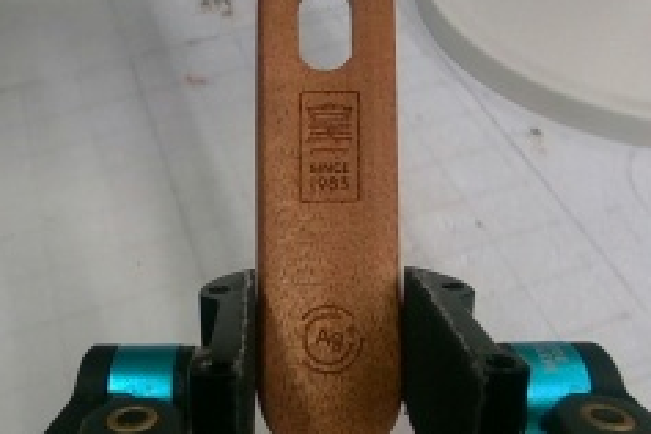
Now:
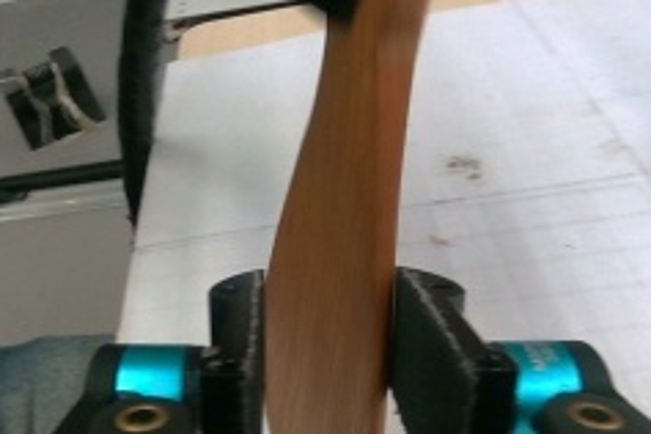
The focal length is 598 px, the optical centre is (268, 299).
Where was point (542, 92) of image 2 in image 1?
out of view
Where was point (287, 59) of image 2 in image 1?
out of view
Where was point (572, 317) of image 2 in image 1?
hidden
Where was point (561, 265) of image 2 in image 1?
hidden
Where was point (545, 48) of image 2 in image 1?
out of view
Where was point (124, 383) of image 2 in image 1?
on the gripper
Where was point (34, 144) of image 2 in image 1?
out of view
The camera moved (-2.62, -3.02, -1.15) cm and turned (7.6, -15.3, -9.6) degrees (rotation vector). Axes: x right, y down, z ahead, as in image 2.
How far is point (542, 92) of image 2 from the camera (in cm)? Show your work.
Match in image 1: out of view, so can't triangulate
Depth by eye ≈ 33.2 cm
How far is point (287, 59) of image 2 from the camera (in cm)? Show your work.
Match in image 1: out of view, so can't triangulate
Depth by eye ≈ 40.4 cm
